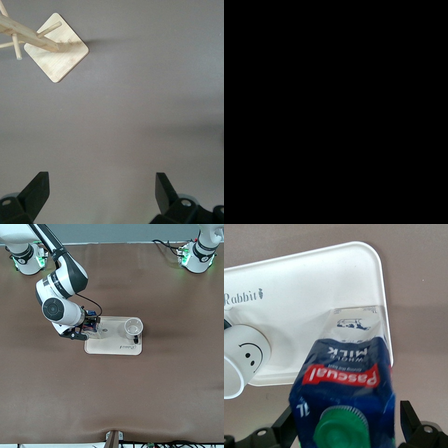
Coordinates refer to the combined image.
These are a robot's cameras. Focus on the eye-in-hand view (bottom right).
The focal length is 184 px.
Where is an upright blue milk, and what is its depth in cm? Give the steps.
Location: (345, 385)
Endpoints: (295, 380), (390, 379)
Span in the image = sqrt((390 - 295)**2 + (380 - 379)**2) = 95 px
True span ~ 6.0 cm
Depth = focal length * true span / span in the image = 184 * 6.0 / 95 = 11.6 cm
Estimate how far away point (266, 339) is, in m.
0.326
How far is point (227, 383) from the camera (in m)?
0.283
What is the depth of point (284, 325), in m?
0.312
